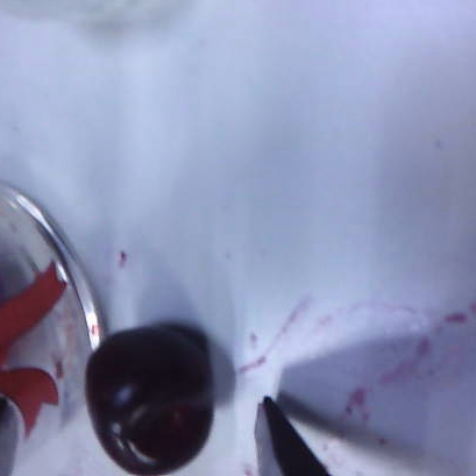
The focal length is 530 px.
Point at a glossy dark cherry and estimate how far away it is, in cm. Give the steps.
Location: (149, 376)
Endpoints: (87, 400), (212, 400)
Size in the image = 212 - 87 = 125 px
Physical size ≈ 2.4 cm
Depth = focal length · physical size / size in the image = 530 · 2.4 / 125 = 10.2 cm
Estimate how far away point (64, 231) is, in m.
0.126
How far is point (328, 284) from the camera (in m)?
0.089
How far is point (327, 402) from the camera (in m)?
0.095
